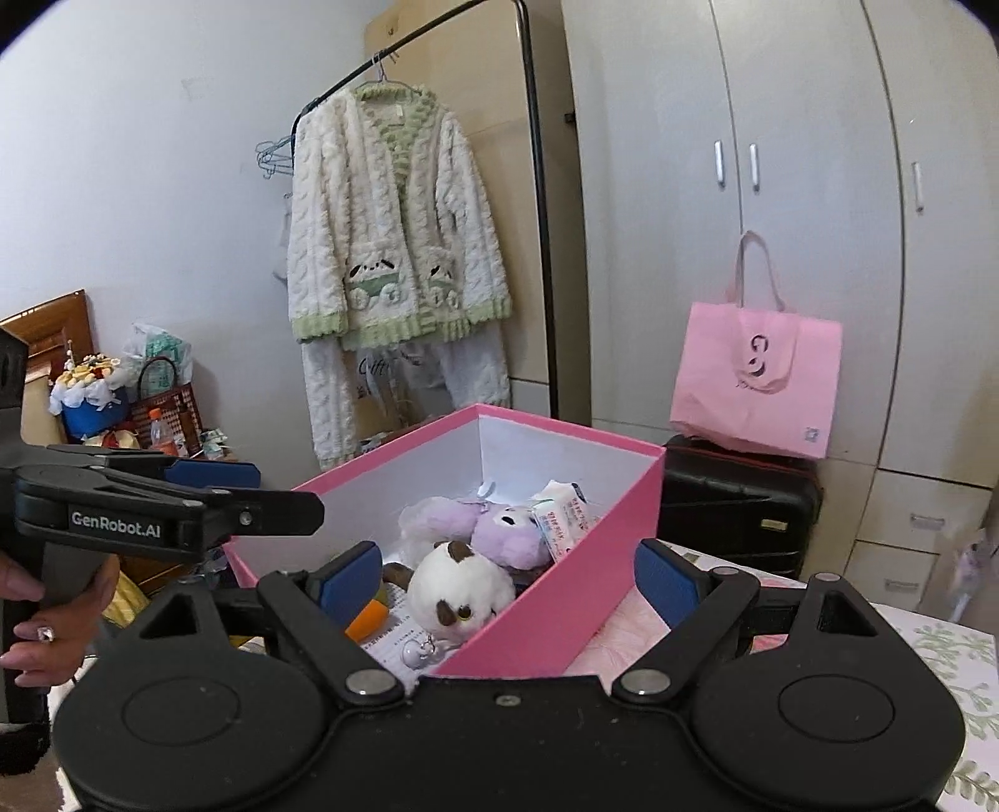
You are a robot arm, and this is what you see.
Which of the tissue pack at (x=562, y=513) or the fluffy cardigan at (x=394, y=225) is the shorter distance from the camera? Looks like the tissue pack.
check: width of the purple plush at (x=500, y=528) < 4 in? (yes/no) Yes.
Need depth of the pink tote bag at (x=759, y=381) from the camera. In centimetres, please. Its depth is about 76.4 cm.
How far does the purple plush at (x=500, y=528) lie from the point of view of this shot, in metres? I'd say 0.316 m.
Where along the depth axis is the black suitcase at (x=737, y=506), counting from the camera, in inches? Depth: 30.0 in.
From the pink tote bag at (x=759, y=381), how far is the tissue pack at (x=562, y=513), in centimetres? They're about 63.6 cm apart.
